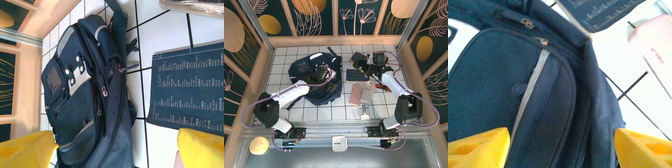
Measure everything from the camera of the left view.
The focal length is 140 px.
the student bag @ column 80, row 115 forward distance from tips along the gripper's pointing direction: 0.210 metres
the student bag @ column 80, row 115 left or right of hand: left
